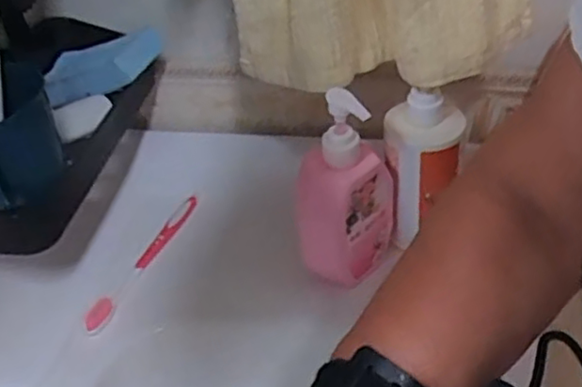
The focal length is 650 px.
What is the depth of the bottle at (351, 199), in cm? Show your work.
Opposite edges: (345, 88), (345, 286)
Real size across the line of sight ≈ 16.3 cm
Size in pixels = 286 - 88 = 198 px
Depth = focal length · real size / size in pixels = 650 · 16.3 / 198 = 53.5 cm
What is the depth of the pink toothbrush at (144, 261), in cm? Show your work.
Opposite edges: (194, 195), (86, 332)
Real size across the line of sight ≈ 16.3 cm
Size in pixels = √((194 - 86)² + (332 - 195)²) = 174 px
Depth = focal length · real size / size in pixels = 650 · 16.3 / 174 = 60.9 cm
